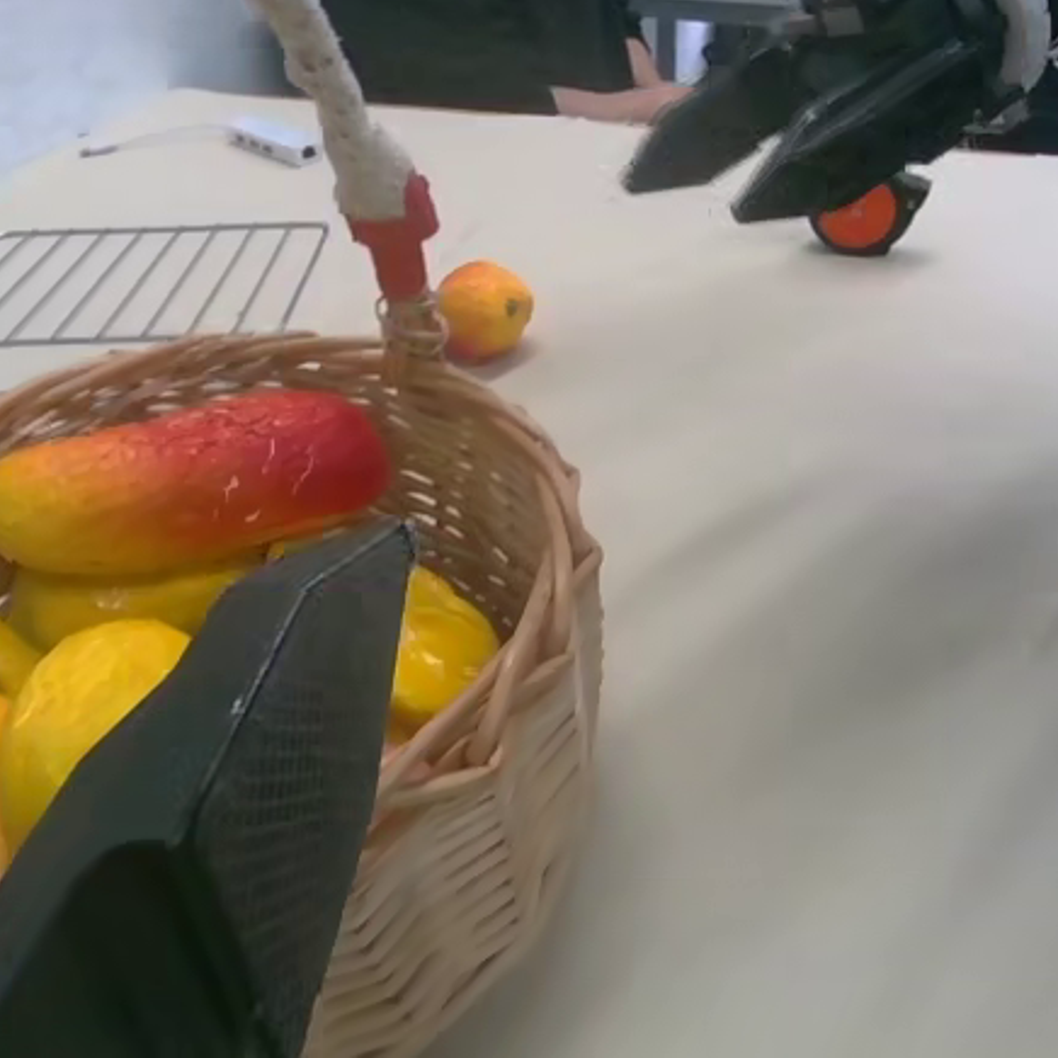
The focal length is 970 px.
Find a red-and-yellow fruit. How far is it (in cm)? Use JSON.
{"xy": [209, 481], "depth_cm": 27.7}
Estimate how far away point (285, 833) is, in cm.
6.8
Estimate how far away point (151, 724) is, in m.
0.064
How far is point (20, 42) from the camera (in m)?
0.709
